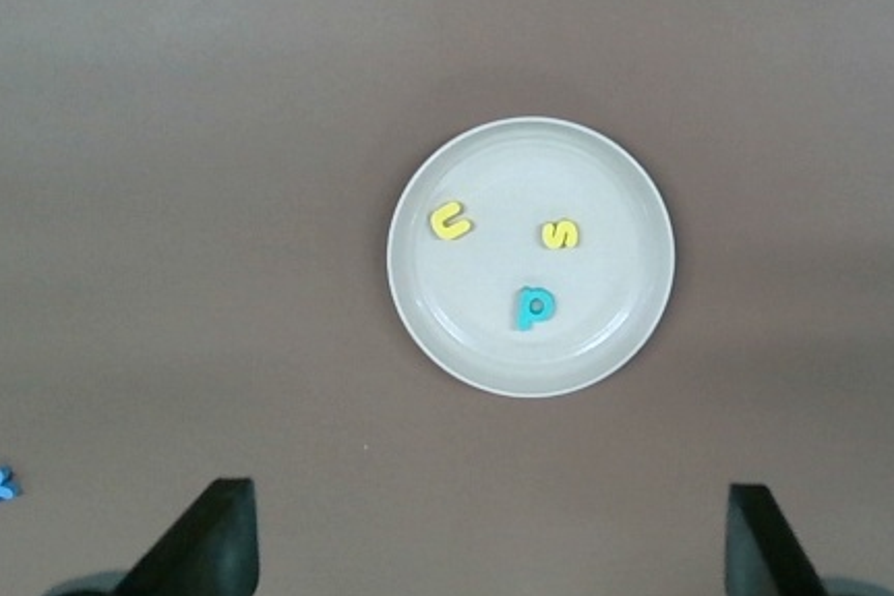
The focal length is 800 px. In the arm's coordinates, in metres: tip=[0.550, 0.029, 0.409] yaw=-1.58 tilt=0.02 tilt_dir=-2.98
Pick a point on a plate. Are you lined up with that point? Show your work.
Plate: pixel (530, 253)
Spot straight below the gripper: (528, 218)
Gap right in the image ≈ 0.001 m
Gap up in the image ≈ -0.025 m
Image right, in the arm's axes = (cos(yaw), sin(yaw)) = (cos(-1.58), sin(-1.58)) = (-0.009, -1.000)
Image up, in the arm's axes = (-sin(yaw), cos(yaw)) = (1.000, -0.009)
Move = gap right × image right + gap up × image up = 0.001 × (-0.009, -1.000) + (-0.025) × (1.000, -0.009) = (-0.025, -0.001) m
Target = tip + move = (0.550, 0.029) + (-0.025, -0.001) = (0.525, 0.028) m
Length of the move = √((-0.025)² + (-0.001)²) = 0.025 m
Lined up (within 0.02 m)? 0.025 ≥ 0.02, so no
